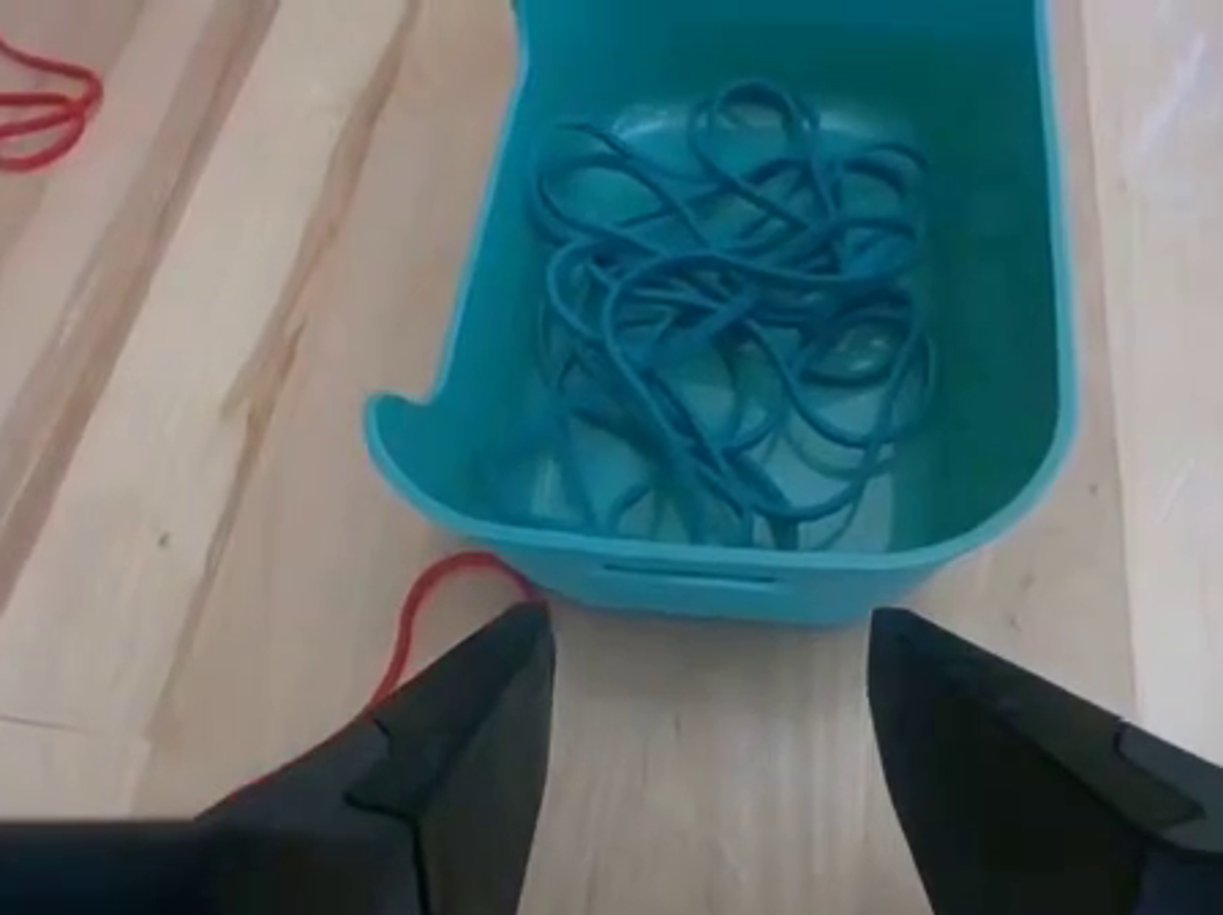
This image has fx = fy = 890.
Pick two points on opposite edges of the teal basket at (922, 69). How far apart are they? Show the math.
Actual span ≈ 10.5 cm
Edge pixels: (456, 313), (1069, 313)
Span in the image = 1069 - 456 = 613 px
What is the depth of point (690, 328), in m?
0.19
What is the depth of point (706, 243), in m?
0.20
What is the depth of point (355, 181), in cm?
23.8
